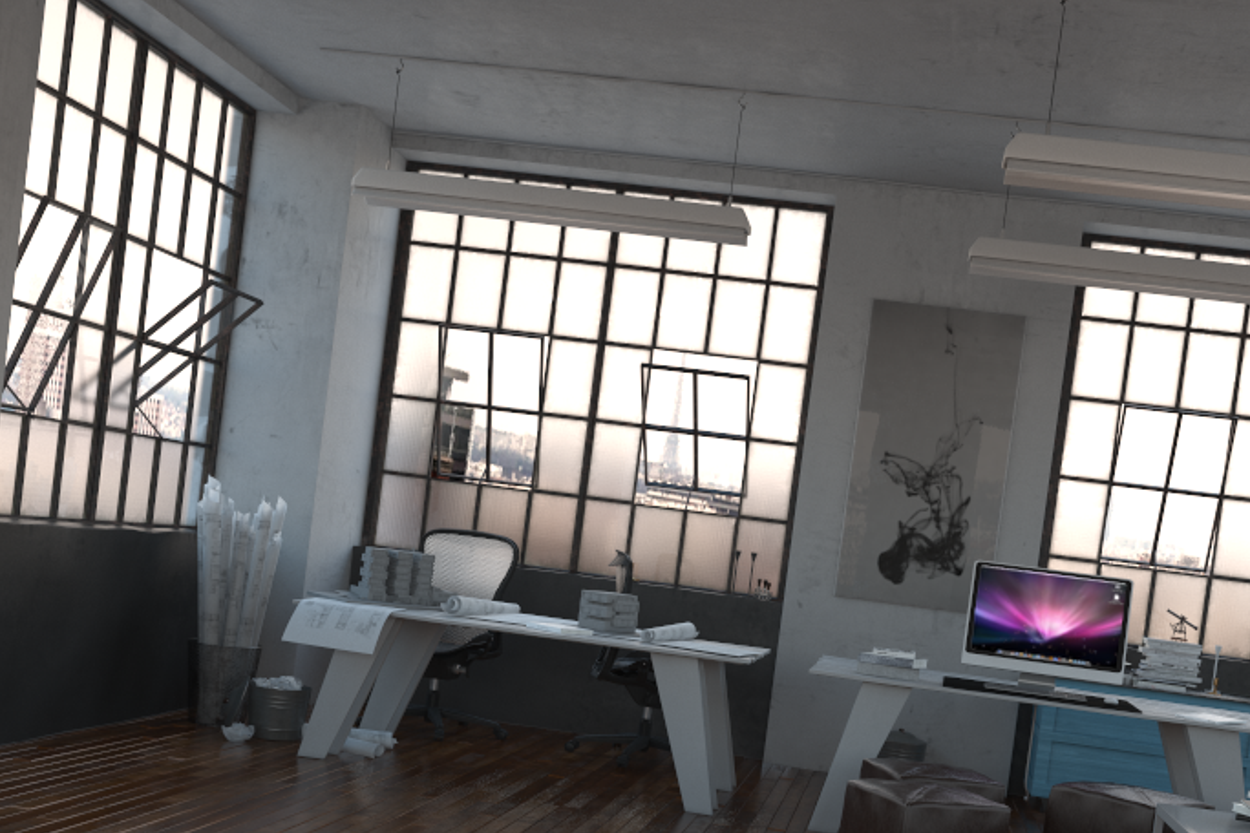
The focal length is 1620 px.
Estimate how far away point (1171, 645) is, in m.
8.77
